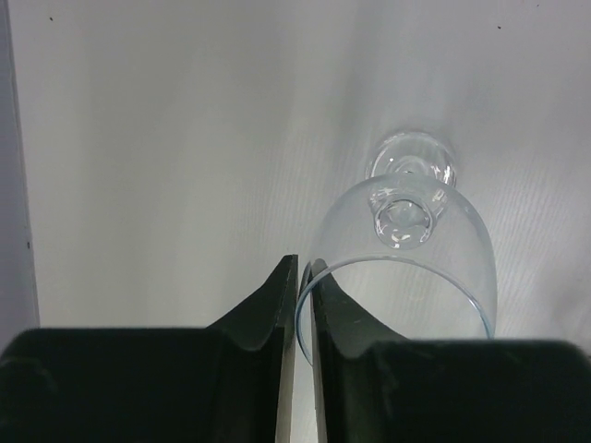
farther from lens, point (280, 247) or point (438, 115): point (280, 247)
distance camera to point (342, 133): 11 in
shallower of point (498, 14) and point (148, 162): point (498, 14)
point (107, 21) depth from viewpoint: 12 in
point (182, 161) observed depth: 13 in
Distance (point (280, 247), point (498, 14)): 10 in
